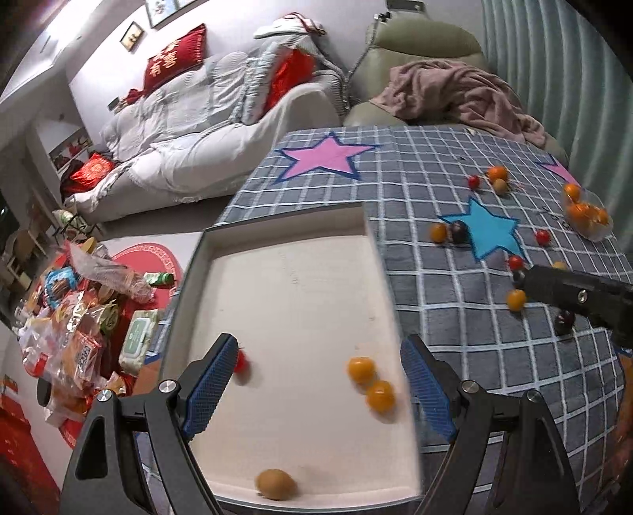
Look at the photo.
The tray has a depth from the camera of 25.0 centimetres.
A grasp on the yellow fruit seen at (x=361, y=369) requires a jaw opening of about 2.1 centimetres.
